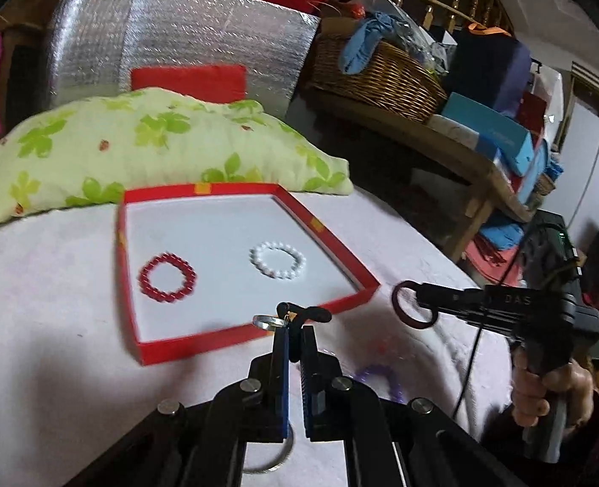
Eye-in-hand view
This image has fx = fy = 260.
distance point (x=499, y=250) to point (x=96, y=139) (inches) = 56.8
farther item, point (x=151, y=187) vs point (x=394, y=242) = point (x=394, y=242)
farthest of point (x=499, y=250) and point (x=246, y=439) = point (x=499, y=250)
